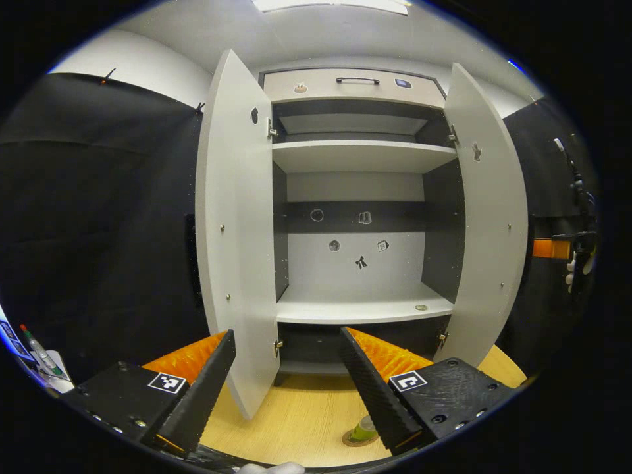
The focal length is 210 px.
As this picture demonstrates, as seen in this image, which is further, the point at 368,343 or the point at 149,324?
the point at 149,324

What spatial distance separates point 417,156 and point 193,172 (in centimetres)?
99.1

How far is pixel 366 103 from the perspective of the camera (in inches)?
16.54

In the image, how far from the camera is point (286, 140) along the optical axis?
0.650 m

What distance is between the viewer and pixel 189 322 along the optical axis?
0.871m

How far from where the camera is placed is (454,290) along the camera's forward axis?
1.495 feet

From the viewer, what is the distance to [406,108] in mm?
423

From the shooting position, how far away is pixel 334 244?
27.40 inches

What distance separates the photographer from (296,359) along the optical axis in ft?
1.766

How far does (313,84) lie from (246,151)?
310 mm

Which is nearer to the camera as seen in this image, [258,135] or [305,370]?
[258,135]

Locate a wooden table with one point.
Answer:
(301,421)

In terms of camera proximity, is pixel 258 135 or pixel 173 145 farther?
pixel 173 145

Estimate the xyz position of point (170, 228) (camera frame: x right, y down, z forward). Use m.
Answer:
(-0.648, -0.046, 0.792)

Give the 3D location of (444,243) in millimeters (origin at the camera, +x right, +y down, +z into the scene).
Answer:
(376, 20, 540)

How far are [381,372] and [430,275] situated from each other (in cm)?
63.4

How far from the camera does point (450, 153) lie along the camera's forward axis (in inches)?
15.85

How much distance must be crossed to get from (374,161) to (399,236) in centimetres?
30.0
